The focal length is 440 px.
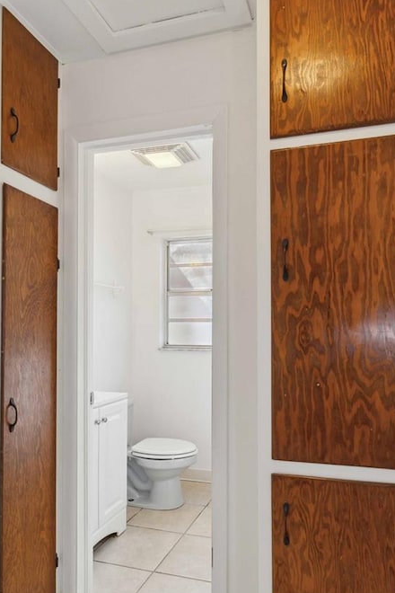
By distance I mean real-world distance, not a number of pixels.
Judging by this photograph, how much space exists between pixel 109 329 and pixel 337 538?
8.93ft

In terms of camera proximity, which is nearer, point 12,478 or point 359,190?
point 359,190

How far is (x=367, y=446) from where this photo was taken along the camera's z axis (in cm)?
128

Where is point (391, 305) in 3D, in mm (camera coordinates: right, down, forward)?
(579, 30, 1289)

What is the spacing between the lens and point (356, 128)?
1.37m

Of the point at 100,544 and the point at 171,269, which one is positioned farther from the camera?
the point at 171,269

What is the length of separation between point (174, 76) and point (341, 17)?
809 mm

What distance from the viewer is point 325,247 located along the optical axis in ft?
4.49

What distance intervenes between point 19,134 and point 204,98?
30.6 inches

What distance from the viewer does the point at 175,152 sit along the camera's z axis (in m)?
3.08

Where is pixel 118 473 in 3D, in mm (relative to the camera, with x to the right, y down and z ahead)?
(-505, 1150, 2807)

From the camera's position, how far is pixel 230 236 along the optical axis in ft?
6.07

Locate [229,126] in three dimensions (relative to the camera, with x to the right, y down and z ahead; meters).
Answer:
(0.14, -0.70, 1.89)

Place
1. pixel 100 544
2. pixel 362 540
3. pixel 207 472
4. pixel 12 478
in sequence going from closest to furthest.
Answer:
pixel 362 540 → pixel 12 478 → pixel 100 544 → pixel 207 472

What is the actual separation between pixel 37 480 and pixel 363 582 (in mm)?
1362

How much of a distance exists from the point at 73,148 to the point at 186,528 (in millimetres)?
2418

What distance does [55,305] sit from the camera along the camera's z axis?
2096 millimetres

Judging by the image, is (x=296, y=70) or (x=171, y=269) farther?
(x=171, y=269)

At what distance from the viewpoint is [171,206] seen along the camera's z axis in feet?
13.5

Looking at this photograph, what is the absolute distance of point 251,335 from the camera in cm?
178

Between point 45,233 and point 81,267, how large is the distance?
0.22 metres

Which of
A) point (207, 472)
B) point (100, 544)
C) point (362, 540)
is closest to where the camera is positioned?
point (362, 540)

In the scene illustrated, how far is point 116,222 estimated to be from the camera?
12.9 feet
